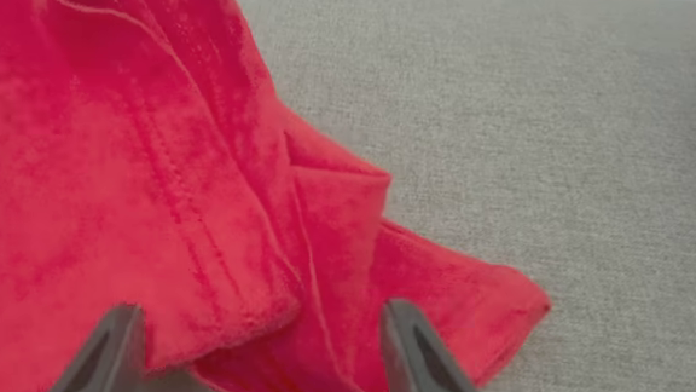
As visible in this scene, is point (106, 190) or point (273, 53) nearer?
point (106, 190)

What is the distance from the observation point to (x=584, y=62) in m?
0.266

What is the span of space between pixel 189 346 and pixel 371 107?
0.134 meters

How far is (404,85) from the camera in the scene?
239 mm

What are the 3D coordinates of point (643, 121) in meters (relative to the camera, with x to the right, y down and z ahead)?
(0.107, -0.026, 0.234)

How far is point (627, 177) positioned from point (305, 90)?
0.379 ft

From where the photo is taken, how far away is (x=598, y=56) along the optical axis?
272mm

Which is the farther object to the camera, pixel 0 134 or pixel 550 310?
pixel 550 310

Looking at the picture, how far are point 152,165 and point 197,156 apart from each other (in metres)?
0.010

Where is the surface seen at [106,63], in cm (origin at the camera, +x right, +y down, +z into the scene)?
(-5.5, -3.0, 13.6)

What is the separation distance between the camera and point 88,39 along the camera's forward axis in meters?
0.135

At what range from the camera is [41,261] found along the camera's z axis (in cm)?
12.4

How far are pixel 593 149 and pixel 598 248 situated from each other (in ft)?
0.163

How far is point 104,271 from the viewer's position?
12.2cm

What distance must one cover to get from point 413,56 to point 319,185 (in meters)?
0.139

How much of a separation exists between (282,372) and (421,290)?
0.144ft

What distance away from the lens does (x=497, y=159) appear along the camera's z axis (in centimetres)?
20.7

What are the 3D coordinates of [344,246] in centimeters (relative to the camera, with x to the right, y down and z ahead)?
(-0.1, 1.1, 13.1)

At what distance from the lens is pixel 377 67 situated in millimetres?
249

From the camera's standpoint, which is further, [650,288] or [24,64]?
[650,288]

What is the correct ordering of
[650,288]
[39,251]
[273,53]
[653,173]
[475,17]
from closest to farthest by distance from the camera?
[39,251], [650,288], [653,173], [273,53], [475,17]

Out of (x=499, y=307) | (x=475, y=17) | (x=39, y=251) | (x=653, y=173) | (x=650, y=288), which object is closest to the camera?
(x=39, y=251)

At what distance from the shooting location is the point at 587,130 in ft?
0.741
